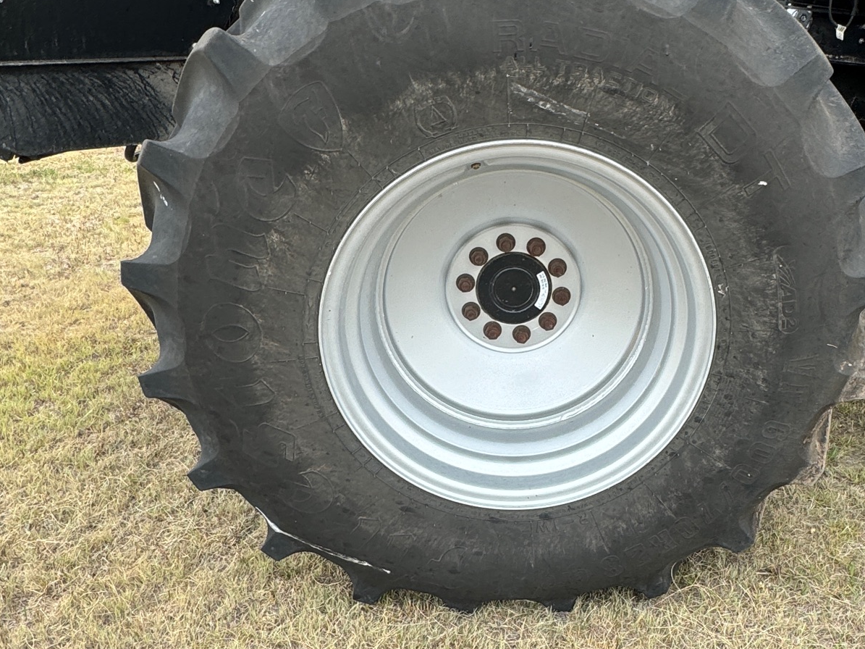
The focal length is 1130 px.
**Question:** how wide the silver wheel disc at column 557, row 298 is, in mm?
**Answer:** 772

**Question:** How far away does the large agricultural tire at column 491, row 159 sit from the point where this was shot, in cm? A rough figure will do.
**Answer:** 216

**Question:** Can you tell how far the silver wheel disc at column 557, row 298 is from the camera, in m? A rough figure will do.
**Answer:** 2.45

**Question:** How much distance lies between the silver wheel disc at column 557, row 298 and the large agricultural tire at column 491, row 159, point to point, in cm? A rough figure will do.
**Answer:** 40

